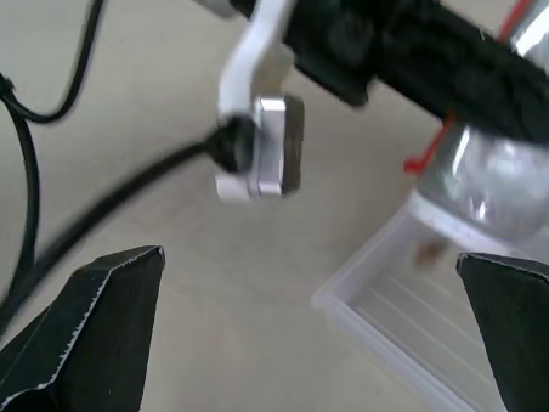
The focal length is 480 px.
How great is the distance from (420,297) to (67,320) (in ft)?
0.742

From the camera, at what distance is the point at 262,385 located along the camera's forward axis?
0.242 meters

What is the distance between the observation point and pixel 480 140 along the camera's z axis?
17.0cm

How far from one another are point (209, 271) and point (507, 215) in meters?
0.168

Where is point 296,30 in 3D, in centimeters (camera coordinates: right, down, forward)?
(0.8, -6.1, 16.8)

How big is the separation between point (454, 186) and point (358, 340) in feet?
0.359

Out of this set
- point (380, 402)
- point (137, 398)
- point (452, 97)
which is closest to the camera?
point (137, 398)

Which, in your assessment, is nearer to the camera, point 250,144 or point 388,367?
point 250,144

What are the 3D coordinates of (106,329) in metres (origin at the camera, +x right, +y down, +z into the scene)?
(-0.025, 0.018, 0.070)

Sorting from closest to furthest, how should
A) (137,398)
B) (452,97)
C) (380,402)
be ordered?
1. (137,398)
2. (452,97)
3. (380,402)

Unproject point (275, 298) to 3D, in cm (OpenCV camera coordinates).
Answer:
(0.0, 5.2, 27.0)

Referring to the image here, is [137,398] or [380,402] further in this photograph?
[380,402]

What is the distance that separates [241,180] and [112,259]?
0.094 meters

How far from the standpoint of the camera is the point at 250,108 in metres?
0.167

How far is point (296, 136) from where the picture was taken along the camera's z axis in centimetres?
18.6

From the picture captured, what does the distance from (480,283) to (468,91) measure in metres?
0.089

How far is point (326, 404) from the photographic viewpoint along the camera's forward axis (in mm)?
234

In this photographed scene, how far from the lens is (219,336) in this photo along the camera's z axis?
0.259 metres

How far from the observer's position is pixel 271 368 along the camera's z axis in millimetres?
246

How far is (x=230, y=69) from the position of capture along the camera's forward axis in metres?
0.166

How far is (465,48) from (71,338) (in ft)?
0.490

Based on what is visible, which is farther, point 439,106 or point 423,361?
point 423,361

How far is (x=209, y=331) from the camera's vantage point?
0.859 ft
